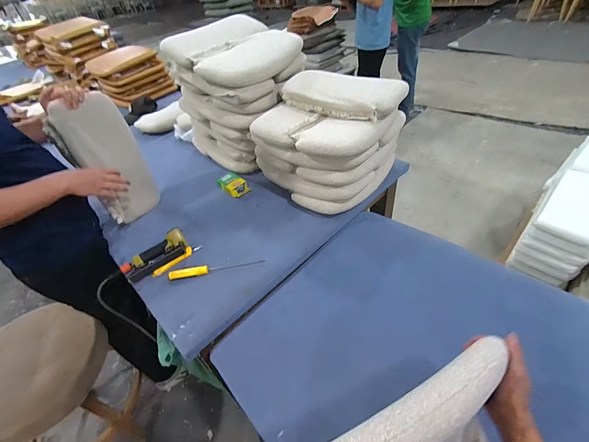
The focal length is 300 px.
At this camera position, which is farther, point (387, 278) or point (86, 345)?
point (86, 345)

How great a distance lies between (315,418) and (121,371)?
4.599 feet

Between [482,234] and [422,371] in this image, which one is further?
[482,234]

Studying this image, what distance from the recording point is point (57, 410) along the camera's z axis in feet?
3.04

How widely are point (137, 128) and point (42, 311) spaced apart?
105.2 centimetres

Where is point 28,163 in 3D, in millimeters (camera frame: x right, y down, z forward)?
(-772, -166, 860)

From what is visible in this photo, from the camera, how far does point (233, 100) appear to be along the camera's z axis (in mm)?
1068

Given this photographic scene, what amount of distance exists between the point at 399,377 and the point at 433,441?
45.9cm

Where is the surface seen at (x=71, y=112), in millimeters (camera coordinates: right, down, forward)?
(-698, -338, 927)

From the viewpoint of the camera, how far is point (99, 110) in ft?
3.27

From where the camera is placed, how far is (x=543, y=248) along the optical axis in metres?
1.14

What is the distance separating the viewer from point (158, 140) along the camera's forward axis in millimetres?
1670

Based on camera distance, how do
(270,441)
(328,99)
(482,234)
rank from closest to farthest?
(270,441) → (328,99) → (482,234)

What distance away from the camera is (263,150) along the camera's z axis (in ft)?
3.60

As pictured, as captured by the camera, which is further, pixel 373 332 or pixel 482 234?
pixel 482 234

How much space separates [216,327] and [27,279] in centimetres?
68.4

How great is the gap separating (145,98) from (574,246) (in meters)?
2.33

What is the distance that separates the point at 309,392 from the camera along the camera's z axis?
71.6 cm

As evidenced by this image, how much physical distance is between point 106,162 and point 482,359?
3.853 ft

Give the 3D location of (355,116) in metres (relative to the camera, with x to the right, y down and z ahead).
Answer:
(0.199, -0.342, 0.974)

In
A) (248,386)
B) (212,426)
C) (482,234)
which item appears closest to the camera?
(248,386)

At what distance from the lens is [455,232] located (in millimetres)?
2048

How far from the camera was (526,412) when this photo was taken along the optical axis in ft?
1.34
